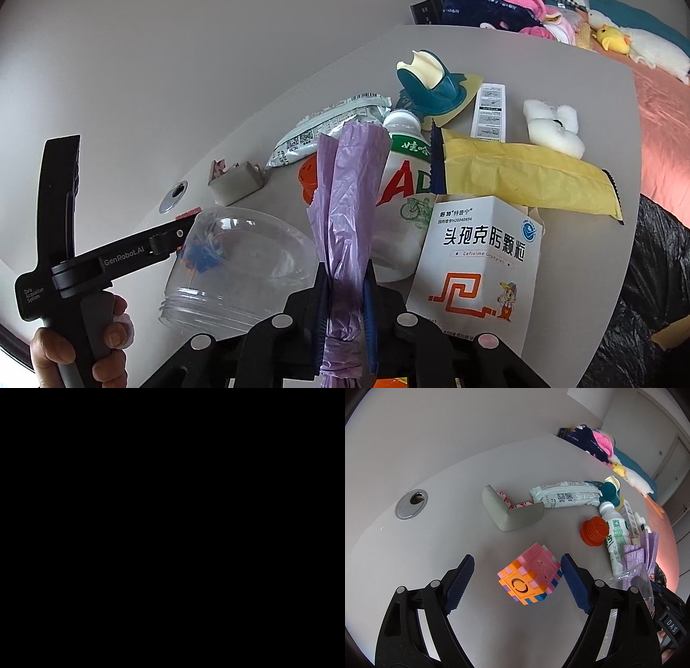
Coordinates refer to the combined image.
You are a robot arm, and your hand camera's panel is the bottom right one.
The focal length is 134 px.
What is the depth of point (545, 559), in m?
0.11
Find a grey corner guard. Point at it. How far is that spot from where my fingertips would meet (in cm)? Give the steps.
Where the fingertips would meet: at (517, 560), depth ≈ 13.1 cm
Grey corner guard: at (511, 515), depth ≈ 14.3 cm
Forward = object depth - fingertip depth = 14.3 - 13.1 = 1.2 cm
Right of the fingertips ≈ -0.7 cm
Down from the fingertips ≈ -4.5 cm
Total distance = √(forward² + right² + down²) = √(1.2² + (-0.7)² + (-4.5)²) = 4.7 cm
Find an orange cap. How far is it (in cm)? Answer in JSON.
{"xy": [595, 531], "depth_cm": 15.7}
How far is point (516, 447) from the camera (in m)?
0.31
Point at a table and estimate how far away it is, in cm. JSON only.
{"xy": [452, 478], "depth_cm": 20.4}
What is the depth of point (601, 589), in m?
0.06
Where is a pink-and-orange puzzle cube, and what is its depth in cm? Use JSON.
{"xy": [530, 575], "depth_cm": 8.9}
